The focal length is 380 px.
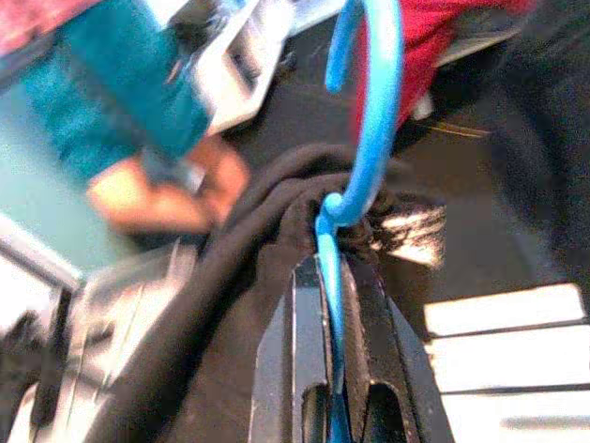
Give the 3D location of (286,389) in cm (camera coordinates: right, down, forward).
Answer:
(-0.1, 2.9, 6.6)

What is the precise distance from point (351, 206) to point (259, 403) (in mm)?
43

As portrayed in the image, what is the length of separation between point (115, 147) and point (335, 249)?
2.953 ft

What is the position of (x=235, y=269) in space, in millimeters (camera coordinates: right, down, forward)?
(-21, 17, 133)

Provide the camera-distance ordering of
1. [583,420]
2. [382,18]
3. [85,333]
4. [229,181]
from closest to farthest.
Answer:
[382,18], [583,420], [85,333], [229,181]

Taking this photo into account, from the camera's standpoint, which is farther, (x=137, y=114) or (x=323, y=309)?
(x=137, y=114)

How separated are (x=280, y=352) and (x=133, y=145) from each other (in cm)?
93.5

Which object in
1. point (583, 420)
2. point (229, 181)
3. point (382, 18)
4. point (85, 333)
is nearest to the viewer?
point (382, 18)

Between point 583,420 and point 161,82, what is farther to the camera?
point 161,82

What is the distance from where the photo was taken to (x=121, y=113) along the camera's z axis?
2.691 ft

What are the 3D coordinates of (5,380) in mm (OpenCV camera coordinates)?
(-592, 325, 777)

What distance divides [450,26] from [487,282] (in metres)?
0.75

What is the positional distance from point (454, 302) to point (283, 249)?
2.808ft

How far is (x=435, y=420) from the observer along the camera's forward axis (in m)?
0.06

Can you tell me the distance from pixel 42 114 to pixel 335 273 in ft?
3.08

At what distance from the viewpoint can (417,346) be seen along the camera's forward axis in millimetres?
75

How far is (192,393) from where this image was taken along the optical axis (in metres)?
0.12

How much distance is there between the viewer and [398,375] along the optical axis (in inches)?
2.66

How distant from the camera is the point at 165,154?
89.9cm

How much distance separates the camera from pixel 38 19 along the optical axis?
71.2 centimetres

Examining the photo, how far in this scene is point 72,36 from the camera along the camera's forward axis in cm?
74.6

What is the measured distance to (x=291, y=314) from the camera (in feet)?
0.26

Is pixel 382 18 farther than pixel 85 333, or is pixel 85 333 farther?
pixel 85 333
